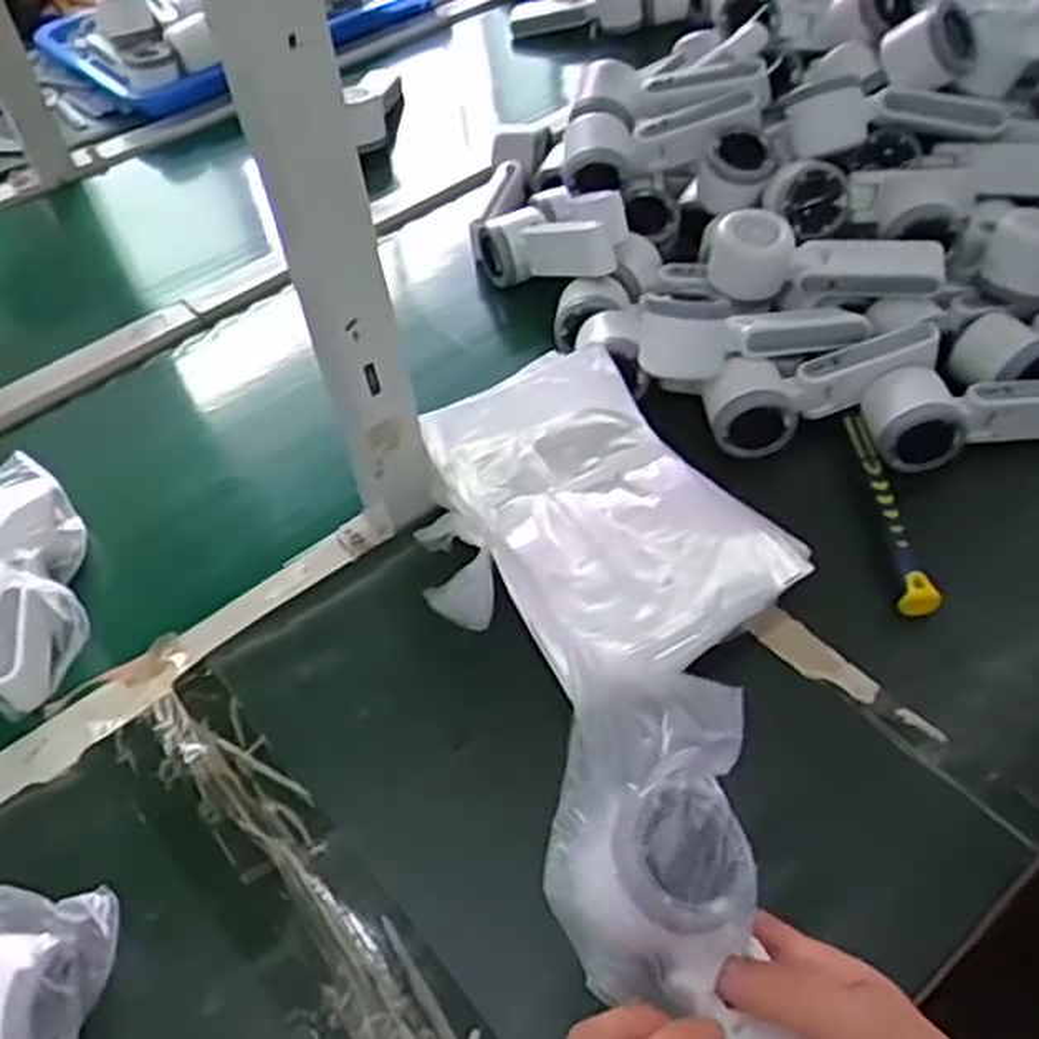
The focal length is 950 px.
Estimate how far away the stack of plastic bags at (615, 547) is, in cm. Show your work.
Edge pixels: (425, 413), (688, 666)
Real size ≈ 23.5 cm
Size in the image = sqrt((688 - 425)^2 + (666 - 413)^2) = 365 px
Depth = focal length * real size / size in the image = 950 * 23.5 / 365 = 61.2 cm
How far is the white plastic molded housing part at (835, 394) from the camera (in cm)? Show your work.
Edge pixels: (702, 403), (937, 357)
Real size ≈ 16.9 cm
Size in the image = sqrt((937 - 702)^2 + (403 - 357)^2) = 239 px
Depth = focal length * real size / size in the image = 950 * 16.9 / 239 = 67.2 cm
